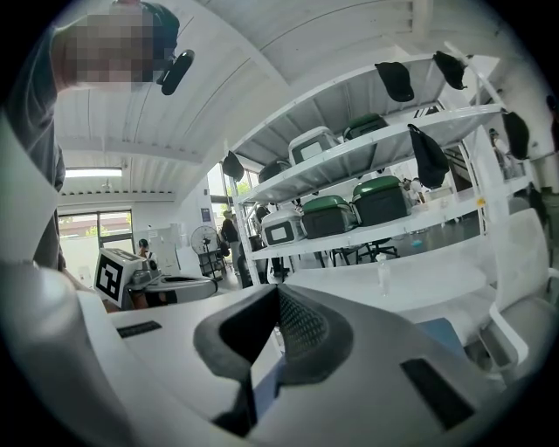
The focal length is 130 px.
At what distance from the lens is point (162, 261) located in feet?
7.67

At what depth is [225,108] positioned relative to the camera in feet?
4.58

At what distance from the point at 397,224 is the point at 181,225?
410.2 cm

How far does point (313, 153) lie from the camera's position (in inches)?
28.27

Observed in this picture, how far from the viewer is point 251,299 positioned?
0.269ft

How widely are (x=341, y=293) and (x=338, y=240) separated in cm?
40.4

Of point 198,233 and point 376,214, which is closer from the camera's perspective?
point 376,214

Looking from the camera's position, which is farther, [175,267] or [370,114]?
[175,267]

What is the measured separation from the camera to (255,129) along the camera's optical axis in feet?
2.69

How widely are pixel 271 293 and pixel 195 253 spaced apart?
383.8 centimetres

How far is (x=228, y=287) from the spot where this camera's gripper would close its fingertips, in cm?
300.7

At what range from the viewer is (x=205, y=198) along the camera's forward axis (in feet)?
13.49

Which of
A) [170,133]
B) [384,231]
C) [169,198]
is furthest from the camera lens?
[169,198]

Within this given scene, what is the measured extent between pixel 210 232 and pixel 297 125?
3.57 m

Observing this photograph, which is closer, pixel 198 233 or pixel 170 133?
pixel 170 133

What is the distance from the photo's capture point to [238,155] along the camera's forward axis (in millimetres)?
1049

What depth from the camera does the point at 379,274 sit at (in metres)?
0.57

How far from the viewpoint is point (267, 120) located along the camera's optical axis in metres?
0.76

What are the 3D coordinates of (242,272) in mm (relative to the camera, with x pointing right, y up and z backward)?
(-347, -476, -1136)

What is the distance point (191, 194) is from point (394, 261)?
487.2 centimetres

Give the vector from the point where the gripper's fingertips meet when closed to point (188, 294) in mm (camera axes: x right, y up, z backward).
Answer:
(-110, -41, -28)

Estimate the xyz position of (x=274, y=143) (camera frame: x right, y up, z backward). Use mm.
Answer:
(-49, 676, -1060)

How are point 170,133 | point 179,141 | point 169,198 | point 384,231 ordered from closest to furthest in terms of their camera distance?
point 384,231 → point 170,133 → point 179,141 → point 169,198

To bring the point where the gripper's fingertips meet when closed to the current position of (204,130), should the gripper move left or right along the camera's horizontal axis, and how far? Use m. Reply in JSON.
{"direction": "left", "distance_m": 1.160}

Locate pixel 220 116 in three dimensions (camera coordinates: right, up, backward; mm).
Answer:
(-850, 1484, -1495)

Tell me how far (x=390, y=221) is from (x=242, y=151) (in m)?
1.16

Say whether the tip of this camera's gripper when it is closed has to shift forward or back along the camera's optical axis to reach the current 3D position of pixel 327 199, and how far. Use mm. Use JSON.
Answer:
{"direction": "forward", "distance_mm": 631}
